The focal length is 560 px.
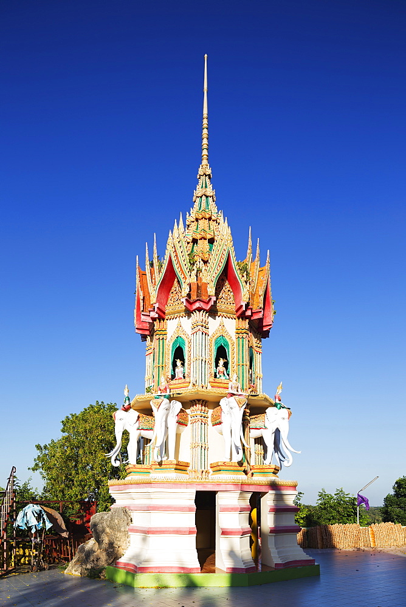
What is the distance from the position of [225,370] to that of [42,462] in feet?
59.1

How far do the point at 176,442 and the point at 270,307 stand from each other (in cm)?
735

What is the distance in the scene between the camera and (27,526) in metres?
19.8

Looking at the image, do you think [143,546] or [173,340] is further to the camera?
[173,340]

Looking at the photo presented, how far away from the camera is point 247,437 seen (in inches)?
827

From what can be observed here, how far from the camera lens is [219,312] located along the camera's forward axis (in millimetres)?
22188

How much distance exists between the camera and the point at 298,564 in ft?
63.3

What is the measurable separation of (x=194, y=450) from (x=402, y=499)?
36718 mm

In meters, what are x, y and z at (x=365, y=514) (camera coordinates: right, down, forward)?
(12.01, 15.61, 41.16)

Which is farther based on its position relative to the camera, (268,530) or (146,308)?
(146,308)

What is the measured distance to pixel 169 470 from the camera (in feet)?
61.3

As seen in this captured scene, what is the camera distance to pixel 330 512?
3806 centimetres

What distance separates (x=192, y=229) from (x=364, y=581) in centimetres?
1495

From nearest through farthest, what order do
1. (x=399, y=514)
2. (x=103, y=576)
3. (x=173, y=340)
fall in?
(x=103, y=576) → (x=173, y=340) → (x=399, y=514)

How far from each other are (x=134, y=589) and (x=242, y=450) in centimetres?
565

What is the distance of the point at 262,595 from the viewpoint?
1581 centimetres

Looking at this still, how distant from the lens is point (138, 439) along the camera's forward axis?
71.2 feet

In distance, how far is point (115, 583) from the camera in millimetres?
17375

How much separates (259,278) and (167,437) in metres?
8.24

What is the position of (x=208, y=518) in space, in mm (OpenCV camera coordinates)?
(217, 9035, 23422)

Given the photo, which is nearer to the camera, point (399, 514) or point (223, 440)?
point (223, 440)

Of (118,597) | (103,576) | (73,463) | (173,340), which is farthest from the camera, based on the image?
(73,463)

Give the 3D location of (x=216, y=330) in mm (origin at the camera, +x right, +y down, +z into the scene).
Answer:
(514, 1063, 21891)
